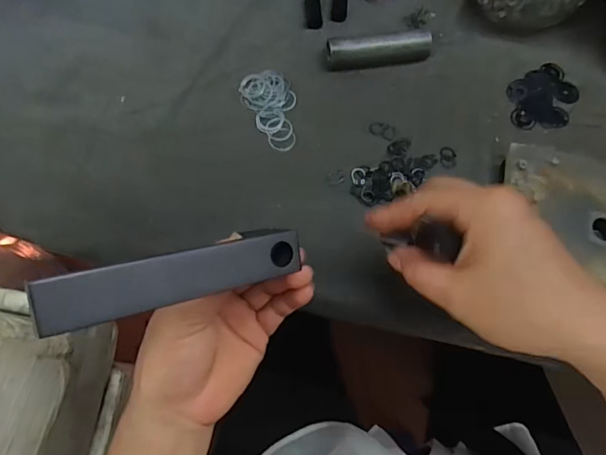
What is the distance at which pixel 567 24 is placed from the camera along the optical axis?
42.0cm

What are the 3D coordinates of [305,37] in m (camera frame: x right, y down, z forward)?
(0.003, -0.177, 0.417)

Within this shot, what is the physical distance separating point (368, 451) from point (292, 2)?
424 millimetres

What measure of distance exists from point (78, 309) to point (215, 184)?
0.191 metres

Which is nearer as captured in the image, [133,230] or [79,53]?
[133,230]

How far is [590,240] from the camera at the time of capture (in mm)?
327

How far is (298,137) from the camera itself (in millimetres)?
380

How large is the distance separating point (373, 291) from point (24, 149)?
29.9 centimetres

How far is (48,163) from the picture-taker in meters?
0.367

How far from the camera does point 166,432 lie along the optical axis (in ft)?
0.842

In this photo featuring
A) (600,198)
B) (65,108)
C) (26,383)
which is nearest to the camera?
(26,383)

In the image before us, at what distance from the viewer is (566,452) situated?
1.432 feet

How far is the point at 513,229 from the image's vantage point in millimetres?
206

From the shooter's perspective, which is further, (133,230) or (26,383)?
(133,230)

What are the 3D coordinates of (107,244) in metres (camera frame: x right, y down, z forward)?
(-0.147, 0.013, 0.345)

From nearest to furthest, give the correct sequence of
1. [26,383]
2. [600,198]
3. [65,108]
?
[26,383] → [600,198] → [65,108]

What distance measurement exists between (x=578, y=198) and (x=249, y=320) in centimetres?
26.7

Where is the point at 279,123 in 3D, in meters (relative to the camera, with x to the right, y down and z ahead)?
(-0.020, -0.089, 0.386)

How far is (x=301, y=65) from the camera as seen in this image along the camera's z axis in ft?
1.331

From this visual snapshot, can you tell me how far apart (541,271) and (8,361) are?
0.914ft

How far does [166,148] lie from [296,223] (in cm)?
12.9

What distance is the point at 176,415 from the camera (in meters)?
0.255
